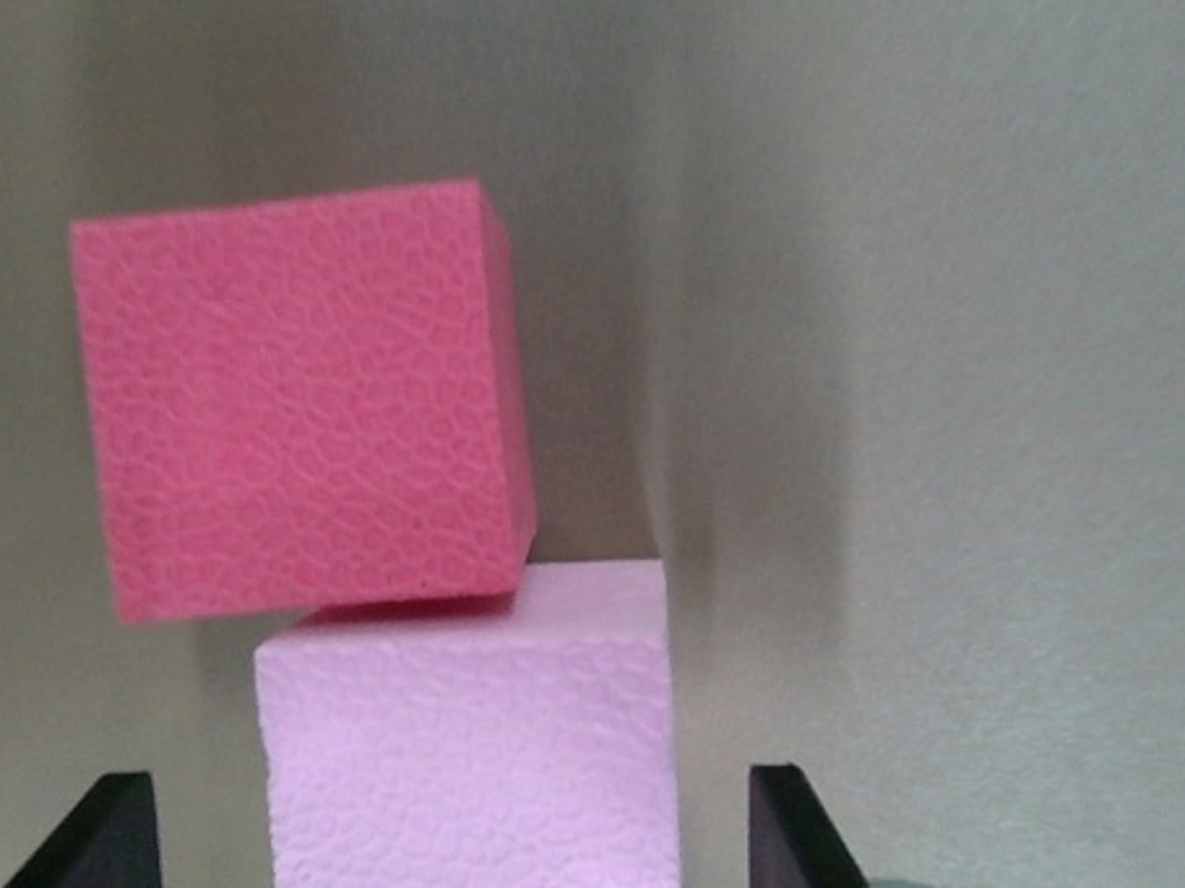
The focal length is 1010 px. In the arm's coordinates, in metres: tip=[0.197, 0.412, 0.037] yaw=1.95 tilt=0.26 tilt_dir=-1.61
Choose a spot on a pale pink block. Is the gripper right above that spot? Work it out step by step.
Pale pink block: pixel (472, 834)
Spot straight below the gripper: (455, 785)
Error right in the image ≈ 0.009 m
Error up in the image ≈ 0.002 m
Image right, in the arm's axes = (cos(yaw), sin(yaw)) = (cos(1.95), sin(1.95)) = (-0.370, 0.929)
Image up, in the arm's axes = (-sin(yaw), cos(yaw)) = (-0.929, -0.370)
Move = error right × image right + error up × image up = 0.009 × (-0.370, 0.929) + 0.002 × (-0.929, -0.370) = (-0.005, 0.008) m
New position = tip + move = (0.197, 0.412) + (-0.005, 0.008) = (0.192, 0.420) m
Length of the move = √((-0.005)² + 0.008²) = 0.009 m
Lined up (within 0.02 m)? 0.009 < 0.02, so yes
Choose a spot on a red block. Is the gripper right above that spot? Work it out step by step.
Red block: pixel (306, 397)
Spot straight below the gripper: (455, 785)
Error right in the image ≈ -0.016 m
Error up in the image ≈ 0.063 m
Image right, in the arm's axes = (cos(yaw), sin(yaw)) = (cos(1.95), sin(1.95)) = (-0.370, 0.929)
Image up, in the arm's axes = (-sin(yaw), cos(yaw)) = (-0.929, -0.370)
Move = error right × image right + error up × image up = -0.016 × (-0.370, 0.929) + 0.063 × (-0.929, -0.370) = (-0.053, -0.038) m
New position = tip + move = (0.197, 0.412) + (-0.053, -0.038) = (0.144, 0.374) m
Length of the move = √((-0.053)² + (-0.038)²) = 0.065 m
Lined up (within 0.02 m)? 0.065 ≥ 0.02, so no
